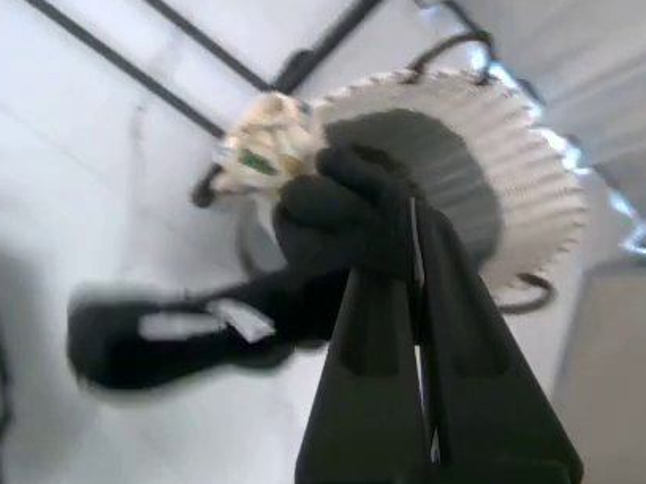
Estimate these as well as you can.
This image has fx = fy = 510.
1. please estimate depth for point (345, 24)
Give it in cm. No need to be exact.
about 67 cm
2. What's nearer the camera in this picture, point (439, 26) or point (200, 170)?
point (200, 170)
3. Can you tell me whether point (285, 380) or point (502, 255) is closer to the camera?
point (502, 255)
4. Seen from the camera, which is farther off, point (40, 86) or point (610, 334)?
point (610, 334)
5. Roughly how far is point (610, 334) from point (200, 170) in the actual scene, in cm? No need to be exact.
about 108 cm
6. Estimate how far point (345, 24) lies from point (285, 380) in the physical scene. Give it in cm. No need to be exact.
about 65 cm
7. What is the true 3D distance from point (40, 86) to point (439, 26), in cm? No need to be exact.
about 94 cm
